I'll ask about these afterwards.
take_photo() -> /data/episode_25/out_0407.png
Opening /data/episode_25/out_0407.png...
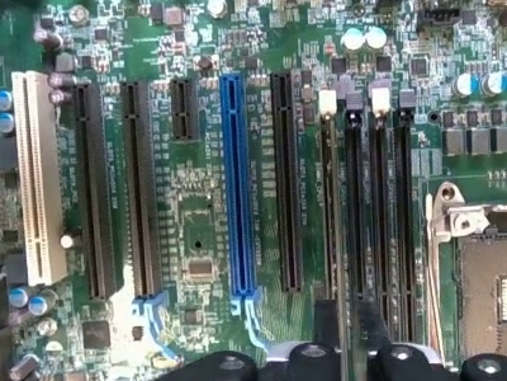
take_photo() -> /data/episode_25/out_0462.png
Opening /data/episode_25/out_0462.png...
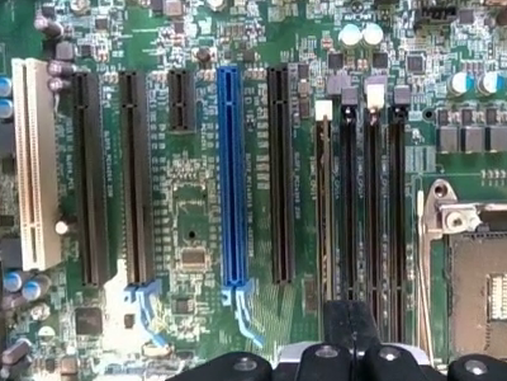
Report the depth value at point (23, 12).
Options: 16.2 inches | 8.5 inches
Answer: 8.5 inches
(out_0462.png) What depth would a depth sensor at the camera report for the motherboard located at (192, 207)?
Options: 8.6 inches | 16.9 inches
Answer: 8.6 inches
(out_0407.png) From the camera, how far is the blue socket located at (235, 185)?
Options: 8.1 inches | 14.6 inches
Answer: 8.1 inches
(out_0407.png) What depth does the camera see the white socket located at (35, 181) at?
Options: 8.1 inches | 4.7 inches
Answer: 8.1 inches
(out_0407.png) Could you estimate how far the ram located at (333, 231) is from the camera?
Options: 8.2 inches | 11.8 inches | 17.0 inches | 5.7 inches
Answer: 8.2 inches
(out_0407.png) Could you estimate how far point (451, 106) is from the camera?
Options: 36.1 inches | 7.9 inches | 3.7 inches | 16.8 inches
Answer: 7.9 inches
